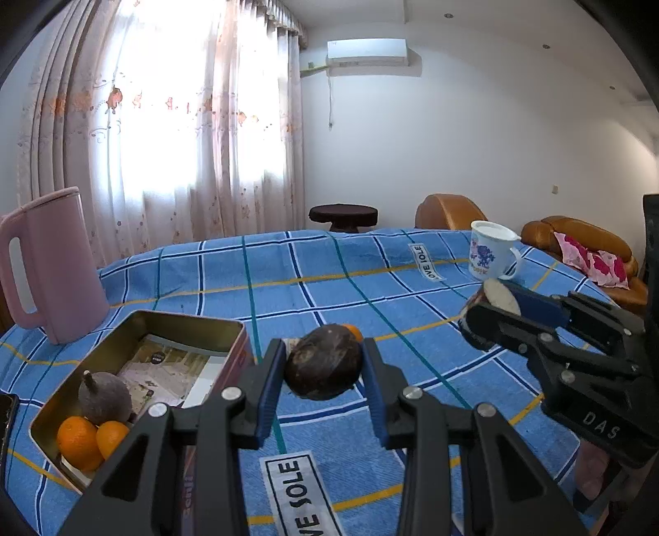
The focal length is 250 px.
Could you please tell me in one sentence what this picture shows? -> A black gripper holds a dark brown, fruit-like object over a table with a blue checked cloth, with a tin of fruit, a pink jug and a second gripper nearby.
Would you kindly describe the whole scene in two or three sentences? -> The view is of a bright room with white walls, patterned curtains over a window, an air conditioner high on the wall, and brown leather-like seats in the background. In the foreground, a table with a blue checked cloth holds a pink jug, a white mug and an open tin with small orange fruits and a dark fig-like fruit. Two black grippers reach over the table, each holding a dark, roundish object.
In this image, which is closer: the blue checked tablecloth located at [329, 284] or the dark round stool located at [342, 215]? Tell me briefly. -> It's the blue checked tablecloth.
